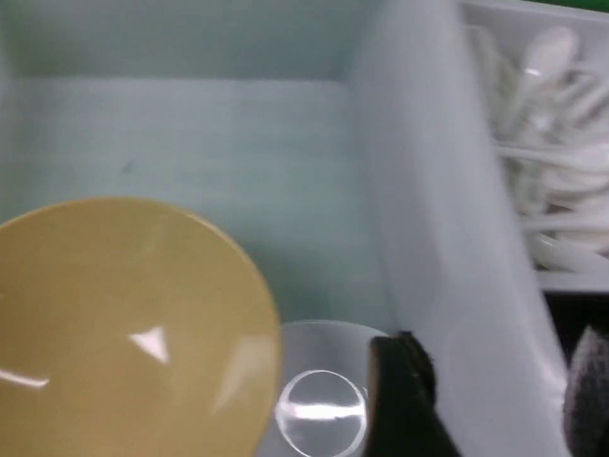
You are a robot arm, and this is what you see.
How far back is point column 414, row 292 relative to point column 91, row 276, as seen by the camera?
A: 0.01 m
B: 0.13 m
C: 0.06 m
D: 0.03 m
C
How far back is point column 289, row 26 relative to point column 332, row 350, as seen by the camera?
A: 0.10 m
B: 0.20 m
C: 0.05 m
D: 0.41 m
A
How far back is point column 217, row 174 relative to point column 206, row 227, as seen by the camera?
A: 0.03 m
B: 0.07 m
C: 0.15 m
D: 0.31 m
C
Please determine how far apart point column 206, row 227 and point column 91, row 276 are.
A: 0.06 m
B: 0.09 m
B
0.3 m — is point column 465, row 212 closer than that to the camera?
A: No
B: Yes
A
How far is point column 465, row 212 to point column 217, row 174?
A: 0.24 m
B: 0.17 m
A
